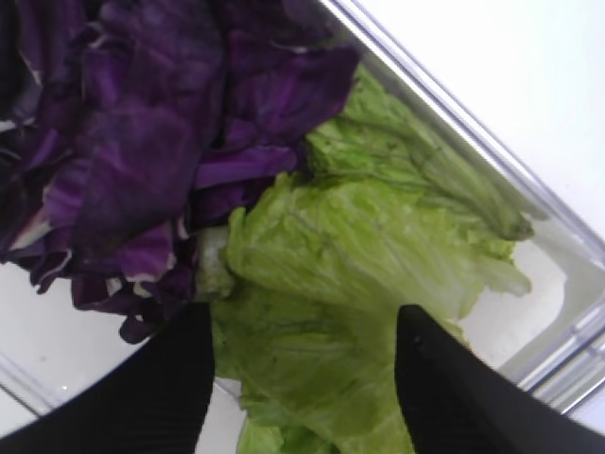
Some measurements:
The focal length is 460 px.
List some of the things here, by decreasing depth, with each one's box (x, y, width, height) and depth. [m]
1. clear plastic container: [0, 0, 605, 454]; 0.167 m
2. green lettuce leaf: [196, 227, 39, 76]; 0.144 m
3. green lettuce leaf: [212, 284, 201, 170]; 0.139 m
4. green lettuce leaf: [307, 66, 226, 174]; 0.138 m
5. green lettuce leaf: [226, 175, 304, 146]; 0.130 m

